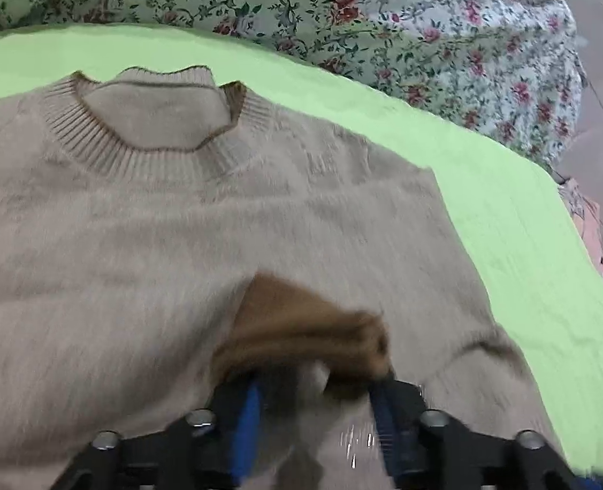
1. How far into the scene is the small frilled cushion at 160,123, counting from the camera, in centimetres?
Not in this picture
2. The beige knit sweater at 109,231 is how far from the camera, in centimetres?
15.3
